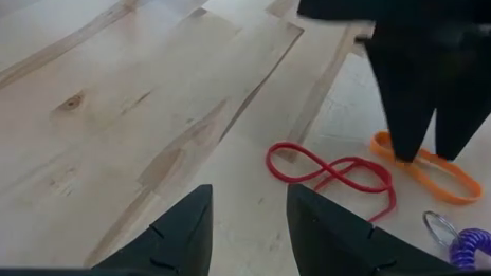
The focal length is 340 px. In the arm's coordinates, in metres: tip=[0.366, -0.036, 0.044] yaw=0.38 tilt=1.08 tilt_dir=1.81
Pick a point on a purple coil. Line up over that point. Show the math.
Purple coil: at (475, 239)
Where the gripper would land: (211, 266)
Gap right in the image ≈ 0.144 m
Gap up in the image ≈ 0.020 m
Image right, in the arm's axes = (cos(yaw), sin(yaw)) = (cos(0.38), sin(0.38)) = (0.929, 0.371)
Image up, in the arm's axes = (-sin(yaw), cos(yaw)) = (-0.371, 0.929)
Move = gap right × image right + gap up × image up = 0.144 × (0.929, 0.371) + 0.020 × (-0.371, 0.929) = (0.126, 0.072) m
Goal = tip + move = (0.366, -0.036) + (0.126, 0.072) = (0.492, 0.036) m
Length of the move = √(0.126² + 0.072²) = 0.145 m
Lined up before moving (within 0.02 m)? 0.145 ≥ 0.02, so no
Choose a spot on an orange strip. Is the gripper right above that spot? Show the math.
Orange strip: at (381, 143)
Where the gripper would land: (211, 266)
Gap right in the image ≈ 0.117 m
Gap up in the image ≈ 0.092 m
Image right, in the arm's axes = (cos(yaw), sin(yaw)) = (cos(0.38), sin(0.38)) = (0.929, 0.371)
Image up, in the arm's axes = (-sin(yaw), cos(yaw)) = (-0.371, 0.929)
Move = gap right × image right + gap up × image up = 0.117 × (0.929, 0.371) + 0.092 × (-0.371, 0.929) = (0.075, 0.129) m
Goal = tip + move = (0.366, -0.036) + (0.075, 0.129) = (0.441, 0.093) m
Length of the move = √(0.075² + 0.129²) = 0.149 m
Lined up (within 0.02 m)? 0.149 ≥ 0.02, so no
